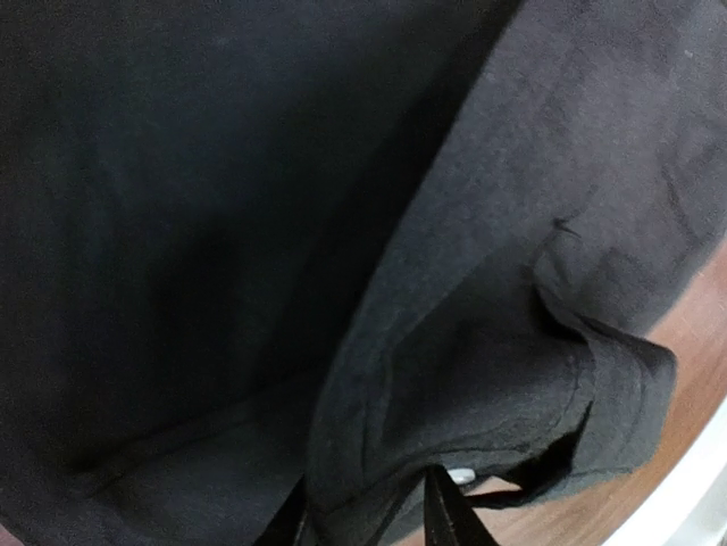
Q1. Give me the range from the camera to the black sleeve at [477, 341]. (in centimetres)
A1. 11.6 cm

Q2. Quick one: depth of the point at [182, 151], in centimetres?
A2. 8.7 cm

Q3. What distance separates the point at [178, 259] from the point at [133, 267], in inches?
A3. 0.5 in

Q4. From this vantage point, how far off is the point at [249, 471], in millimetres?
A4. 110 mm

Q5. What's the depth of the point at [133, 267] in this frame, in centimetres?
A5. 8.8 cm

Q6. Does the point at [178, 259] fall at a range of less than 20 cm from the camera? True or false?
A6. true

